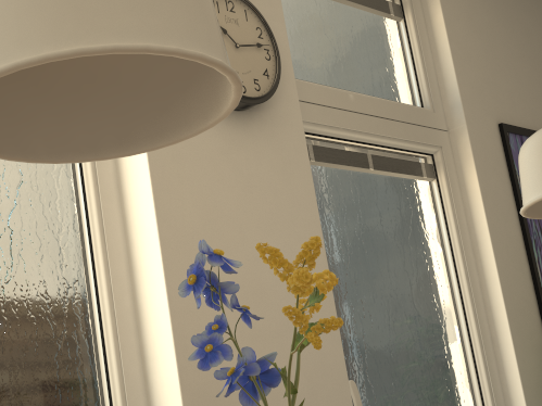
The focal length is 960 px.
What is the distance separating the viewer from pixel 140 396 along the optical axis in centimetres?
251

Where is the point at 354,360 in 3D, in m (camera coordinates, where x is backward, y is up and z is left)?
(-3.15, -0.52, -0.27)

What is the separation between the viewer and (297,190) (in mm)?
2999

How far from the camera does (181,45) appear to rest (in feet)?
2.19

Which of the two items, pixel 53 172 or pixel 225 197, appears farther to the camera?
pixel 225 197

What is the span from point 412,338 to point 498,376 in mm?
471

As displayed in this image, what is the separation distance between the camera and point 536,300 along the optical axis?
3.86 m

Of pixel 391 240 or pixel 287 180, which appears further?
pixel 391 240

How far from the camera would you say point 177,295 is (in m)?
2.52

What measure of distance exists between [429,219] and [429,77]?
23.8 inches

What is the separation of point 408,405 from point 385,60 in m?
1.34

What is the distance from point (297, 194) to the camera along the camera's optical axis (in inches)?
118

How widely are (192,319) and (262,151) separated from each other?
64 cm

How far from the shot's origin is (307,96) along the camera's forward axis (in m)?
3.32

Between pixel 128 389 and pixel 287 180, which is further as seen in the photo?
pixel 287 180

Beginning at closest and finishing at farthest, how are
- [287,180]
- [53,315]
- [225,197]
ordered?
1. [53,315]
2. [225,197]
3. [287,180]

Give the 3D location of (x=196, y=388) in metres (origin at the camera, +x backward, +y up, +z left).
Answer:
(-2.47, -0.48, 0.19)

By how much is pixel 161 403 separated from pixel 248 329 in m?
0.34

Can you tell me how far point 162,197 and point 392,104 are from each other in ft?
4.49

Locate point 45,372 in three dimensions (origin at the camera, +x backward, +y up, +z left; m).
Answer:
(-2.36, -0.43, 0.57)

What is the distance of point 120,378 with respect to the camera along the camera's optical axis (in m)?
2.49

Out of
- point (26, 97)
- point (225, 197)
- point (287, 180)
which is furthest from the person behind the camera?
point (287, 180)

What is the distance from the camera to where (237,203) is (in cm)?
279
